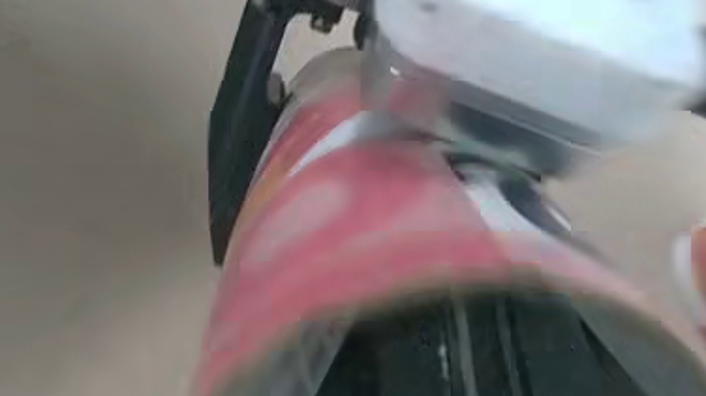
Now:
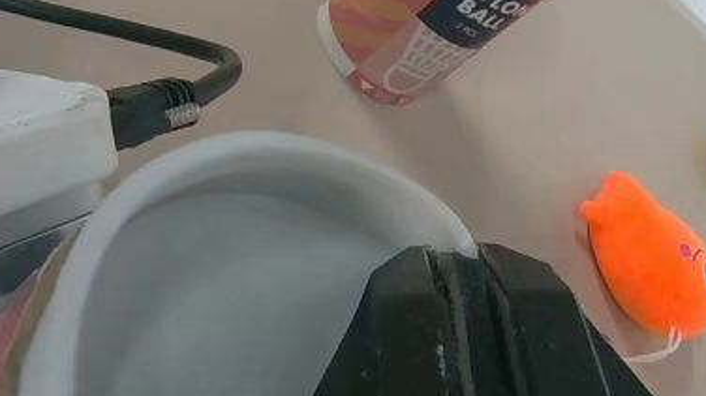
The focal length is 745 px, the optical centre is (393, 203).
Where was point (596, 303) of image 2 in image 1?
out of view
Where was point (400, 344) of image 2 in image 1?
on the gripper
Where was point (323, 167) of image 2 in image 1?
moved
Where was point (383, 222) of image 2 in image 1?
moved
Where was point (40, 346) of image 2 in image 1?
moved
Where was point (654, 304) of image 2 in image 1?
out of view
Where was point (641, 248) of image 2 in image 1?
out of view
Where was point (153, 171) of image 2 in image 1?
moved
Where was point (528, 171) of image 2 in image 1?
out of view
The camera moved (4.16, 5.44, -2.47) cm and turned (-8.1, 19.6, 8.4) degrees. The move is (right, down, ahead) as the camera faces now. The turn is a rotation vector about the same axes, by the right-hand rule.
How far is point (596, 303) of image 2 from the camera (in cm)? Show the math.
Same point in image 1: out of view, so can't triangulate
Depth ~ 40.8 cm
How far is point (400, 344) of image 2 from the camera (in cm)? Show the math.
Same point in image 1: it moves with the camera, so can't triangulate
Depth ~ 6.8 cm
